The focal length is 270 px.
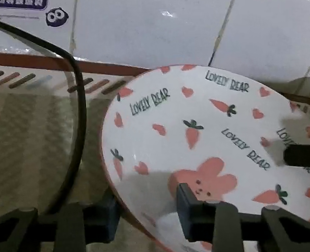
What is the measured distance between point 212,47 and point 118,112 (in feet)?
0.487

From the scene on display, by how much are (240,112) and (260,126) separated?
2.2 cm

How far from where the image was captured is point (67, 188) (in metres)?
0.161

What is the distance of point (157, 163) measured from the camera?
0.616 feet

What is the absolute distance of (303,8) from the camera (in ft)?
0.845

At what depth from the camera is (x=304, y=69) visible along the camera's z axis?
0.320m

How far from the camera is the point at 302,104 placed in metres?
0.320

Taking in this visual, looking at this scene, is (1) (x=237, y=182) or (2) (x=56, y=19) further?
(2) (x=56, y=19)

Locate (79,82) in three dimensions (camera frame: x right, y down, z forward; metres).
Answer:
(-0.061, -0.035, 0.212)

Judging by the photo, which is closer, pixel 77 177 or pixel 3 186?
pixel 3 186

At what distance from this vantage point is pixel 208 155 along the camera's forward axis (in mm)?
205

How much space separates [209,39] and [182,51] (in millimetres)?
31

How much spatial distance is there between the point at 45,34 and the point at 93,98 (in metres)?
0.081

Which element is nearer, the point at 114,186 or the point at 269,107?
the point at 114,186

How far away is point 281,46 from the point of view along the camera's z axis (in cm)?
29.2

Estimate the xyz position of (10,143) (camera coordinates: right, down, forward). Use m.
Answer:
(-0.101, 0.012, 0.172)

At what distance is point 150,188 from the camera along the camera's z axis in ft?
0.561
